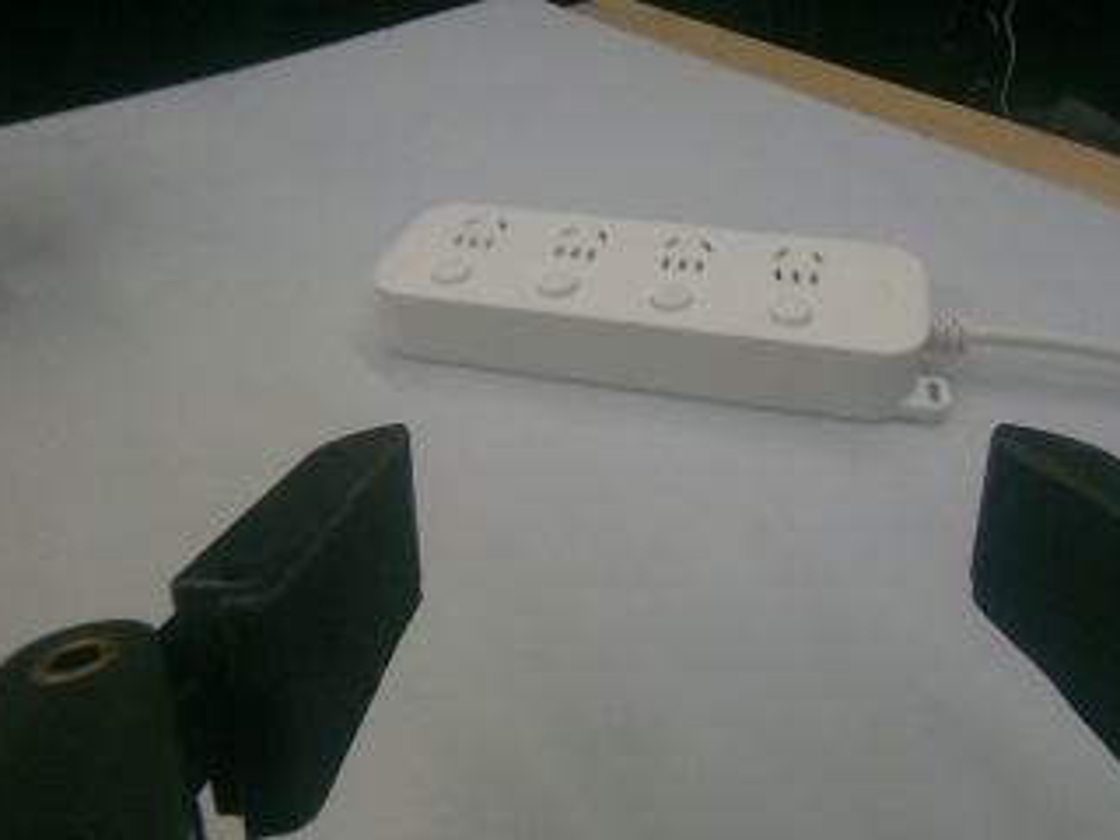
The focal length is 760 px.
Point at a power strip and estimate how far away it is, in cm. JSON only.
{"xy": [733, 316], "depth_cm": 26.2}
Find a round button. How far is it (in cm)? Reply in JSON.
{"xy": [670, 299], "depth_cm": 26.7}
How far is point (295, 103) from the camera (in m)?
0.496
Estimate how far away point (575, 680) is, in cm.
20.3
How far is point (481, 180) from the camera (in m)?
0.408
